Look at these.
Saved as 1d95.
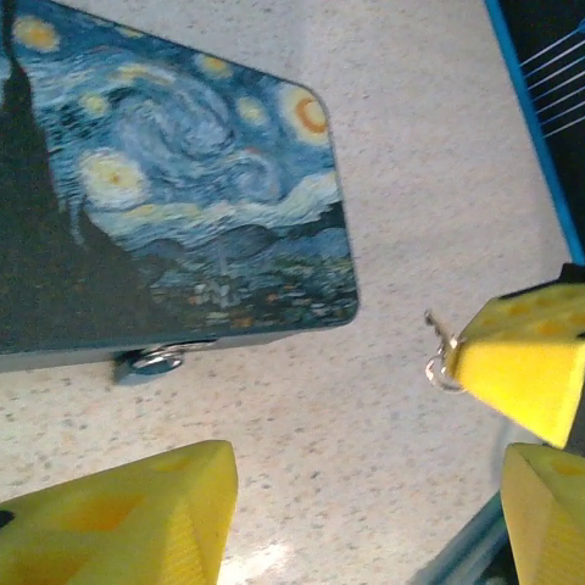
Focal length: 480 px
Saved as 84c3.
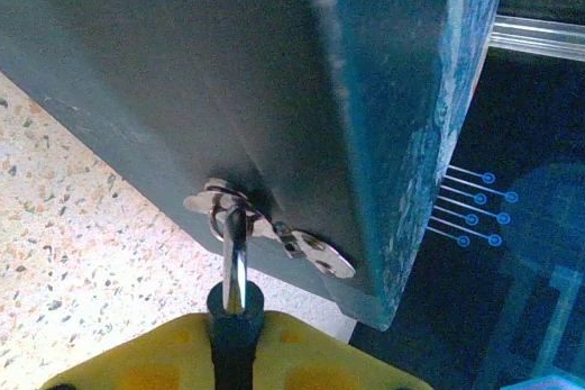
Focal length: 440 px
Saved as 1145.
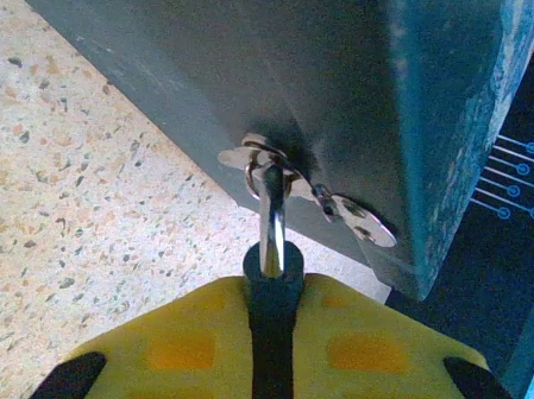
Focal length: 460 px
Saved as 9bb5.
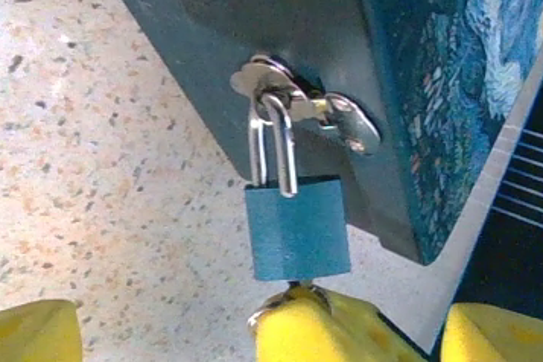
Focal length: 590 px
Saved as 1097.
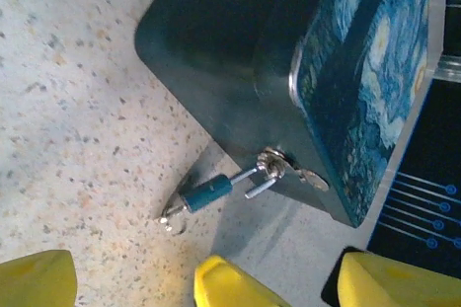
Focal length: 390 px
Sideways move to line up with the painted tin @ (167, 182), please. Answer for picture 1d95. left: 0.080 metres
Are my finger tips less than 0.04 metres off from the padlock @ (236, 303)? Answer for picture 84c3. yes
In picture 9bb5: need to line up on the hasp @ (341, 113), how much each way right: 0.017 metres / up: 0.016 metres
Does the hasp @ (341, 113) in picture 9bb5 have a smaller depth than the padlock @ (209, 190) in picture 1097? yes
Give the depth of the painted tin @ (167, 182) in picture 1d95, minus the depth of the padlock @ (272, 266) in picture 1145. 0.107 metres
